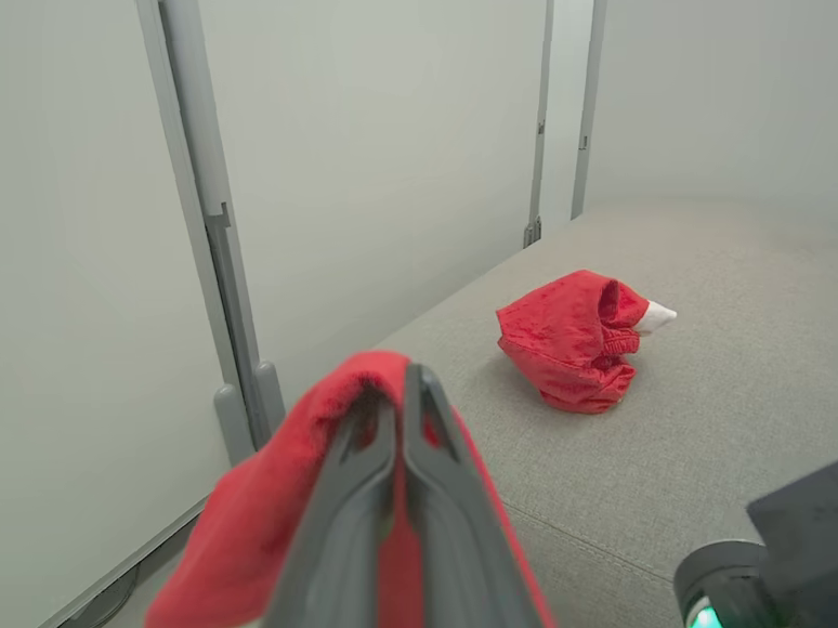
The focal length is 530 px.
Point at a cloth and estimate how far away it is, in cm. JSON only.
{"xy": [573, 322], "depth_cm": 45.0}
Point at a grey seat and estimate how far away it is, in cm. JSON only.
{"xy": [756, 401], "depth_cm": 49.3}
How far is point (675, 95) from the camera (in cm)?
123.7
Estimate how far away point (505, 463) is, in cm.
45.7
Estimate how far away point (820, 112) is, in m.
1.102
